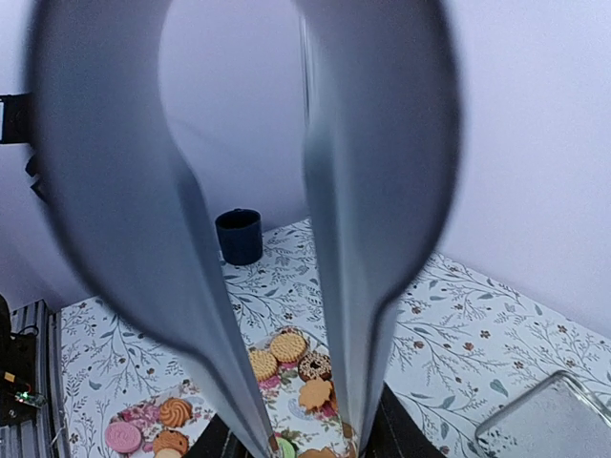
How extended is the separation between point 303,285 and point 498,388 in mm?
358

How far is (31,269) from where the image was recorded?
1.625ft

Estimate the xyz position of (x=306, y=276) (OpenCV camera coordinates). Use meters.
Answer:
(0.000, 0.089, 0.587)

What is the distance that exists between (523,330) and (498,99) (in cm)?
36.8

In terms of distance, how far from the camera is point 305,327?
1.539 ft

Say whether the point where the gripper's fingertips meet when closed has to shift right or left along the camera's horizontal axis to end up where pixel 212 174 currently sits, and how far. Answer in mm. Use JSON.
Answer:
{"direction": "left", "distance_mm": 210}

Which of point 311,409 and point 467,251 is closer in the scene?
point 311,409

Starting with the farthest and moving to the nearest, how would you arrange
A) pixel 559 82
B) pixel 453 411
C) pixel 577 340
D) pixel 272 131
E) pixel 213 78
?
pixel 272 131 > pixel 213 78 > pixel 577 340 > pixel 559 82 > pixel 453 411

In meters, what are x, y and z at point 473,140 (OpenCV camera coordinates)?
(0.288, -0.150, 0.500)

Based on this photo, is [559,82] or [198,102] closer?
[559,82]

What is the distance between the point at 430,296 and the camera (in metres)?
0.509

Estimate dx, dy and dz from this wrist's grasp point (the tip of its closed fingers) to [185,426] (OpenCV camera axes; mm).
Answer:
(-142, 179, 219)

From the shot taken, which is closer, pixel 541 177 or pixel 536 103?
pixel 536 103

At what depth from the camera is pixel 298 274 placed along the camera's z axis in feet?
1.943

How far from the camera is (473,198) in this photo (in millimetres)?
536

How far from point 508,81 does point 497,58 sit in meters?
0.041

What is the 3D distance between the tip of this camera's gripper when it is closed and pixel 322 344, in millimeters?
356

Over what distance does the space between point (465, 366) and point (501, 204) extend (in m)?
0.285

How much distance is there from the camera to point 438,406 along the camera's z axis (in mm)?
324

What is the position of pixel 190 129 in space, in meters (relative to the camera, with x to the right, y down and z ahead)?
(-0.241, -0.204, 0.626)

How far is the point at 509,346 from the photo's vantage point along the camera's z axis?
1.265ft

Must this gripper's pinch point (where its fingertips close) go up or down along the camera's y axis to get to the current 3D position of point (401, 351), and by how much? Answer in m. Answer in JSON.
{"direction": "down", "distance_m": 0.118}

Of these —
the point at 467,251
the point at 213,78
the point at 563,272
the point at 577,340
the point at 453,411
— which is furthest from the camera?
the point at 213,78

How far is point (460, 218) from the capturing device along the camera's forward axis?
570mm

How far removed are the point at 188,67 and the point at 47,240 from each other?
0.451 m

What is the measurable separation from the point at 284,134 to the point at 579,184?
64.1 cm

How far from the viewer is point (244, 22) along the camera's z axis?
0.604m
